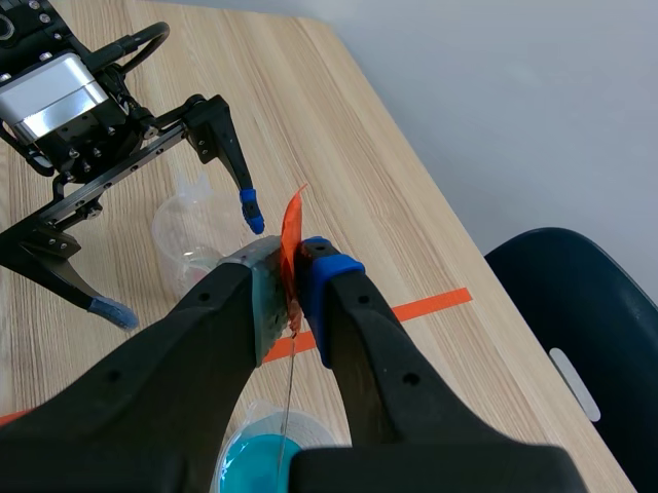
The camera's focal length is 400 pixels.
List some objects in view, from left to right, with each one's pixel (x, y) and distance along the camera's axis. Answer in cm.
- clear plastic cup: [195, 227]; 47.2 cm
- cup with blue liquid: [248, 462]; 34.3 cm
- clear plastic cup: [262, 418]; 37.1 cm
- orange tape: [404, 312]; 49.4 cm
- dark blue chair: [575, 299]; 57.2 cm

